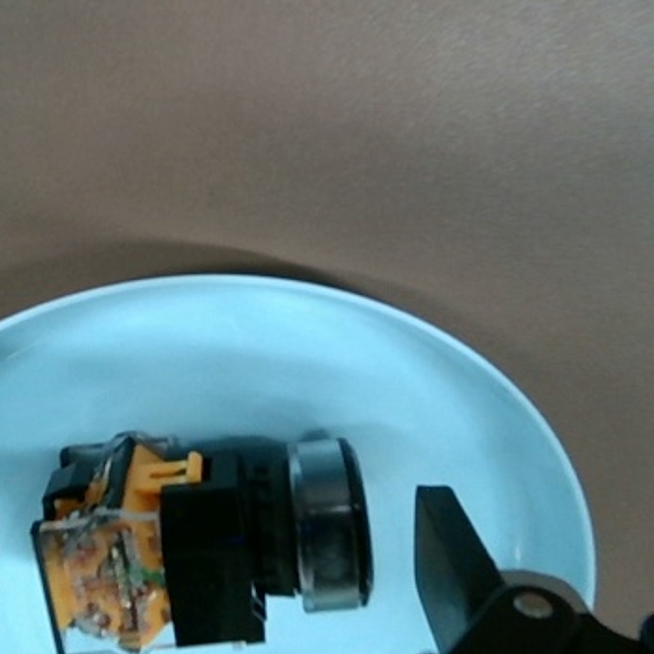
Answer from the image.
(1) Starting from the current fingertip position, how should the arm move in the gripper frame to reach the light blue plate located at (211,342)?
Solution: right 0.1 cm, up 3.7 cm, back 0.0 cm
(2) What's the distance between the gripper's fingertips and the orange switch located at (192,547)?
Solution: 2.1 cm
